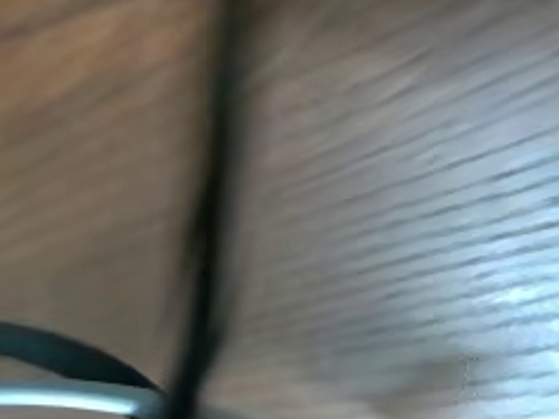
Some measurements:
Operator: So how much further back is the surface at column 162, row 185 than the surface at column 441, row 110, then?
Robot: 0.031 m
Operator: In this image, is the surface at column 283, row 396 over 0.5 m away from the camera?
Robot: No
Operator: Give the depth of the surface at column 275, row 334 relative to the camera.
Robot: 0.178 m
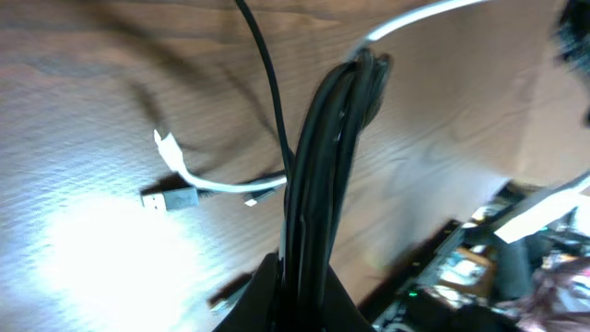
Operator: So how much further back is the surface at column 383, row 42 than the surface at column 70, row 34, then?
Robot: 0.151 m
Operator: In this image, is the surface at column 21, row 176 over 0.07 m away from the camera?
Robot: Yes
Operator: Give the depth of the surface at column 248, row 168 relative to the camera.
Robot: 0.240 m
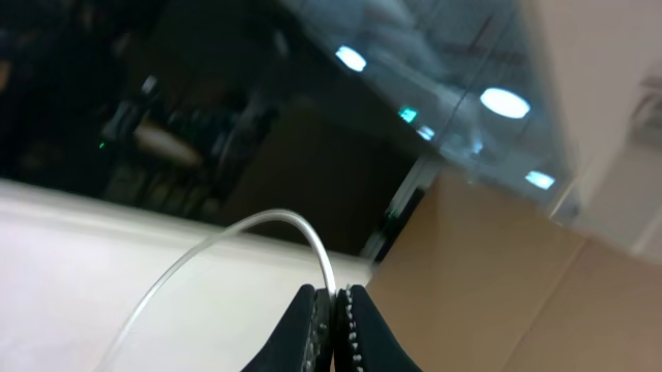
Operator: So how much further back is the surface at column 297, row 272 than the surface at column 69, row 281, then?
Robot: 0.321 m
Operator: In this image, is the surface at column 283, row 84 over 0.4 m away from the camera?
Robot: Yes
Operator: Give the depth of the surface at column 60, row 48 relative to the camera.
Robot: 0.600 m
